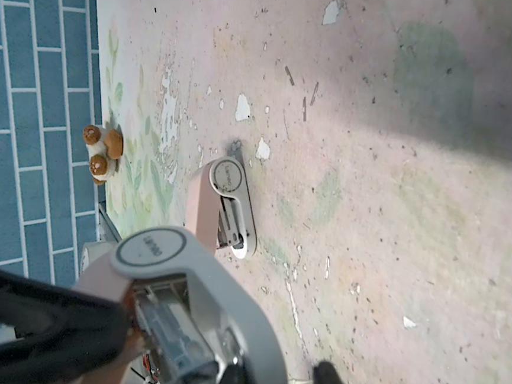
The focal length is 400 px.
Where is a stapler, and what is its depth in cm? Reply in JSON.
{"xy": [219, 208], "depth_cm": 26.7}
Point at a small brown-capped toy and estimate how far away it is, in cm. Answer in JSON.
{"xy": [105, 139], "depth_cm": 57.8}
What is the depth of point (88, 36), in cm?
69.4
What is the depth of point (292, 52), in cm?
22.3
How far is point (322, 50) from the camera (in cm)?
20.2
